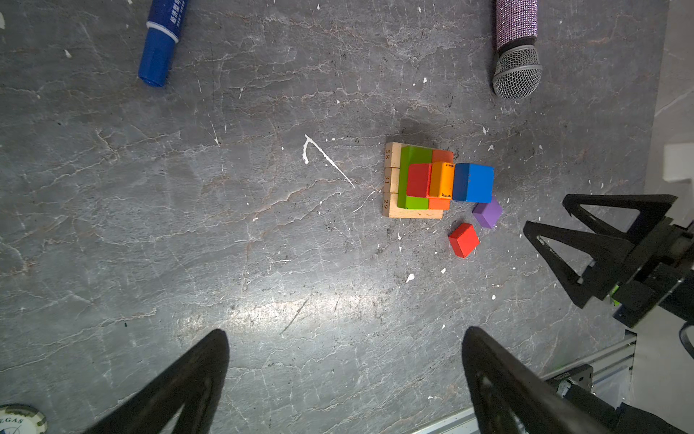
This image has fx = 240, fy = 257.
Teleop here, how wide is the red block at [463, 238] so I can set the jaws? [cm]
3.5 centimetres
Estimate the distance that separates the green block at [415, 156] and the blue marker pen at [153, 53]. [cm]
22.7 centimetres
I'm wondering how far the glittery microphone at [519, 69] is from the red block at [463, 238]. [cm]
19.4 centimetres
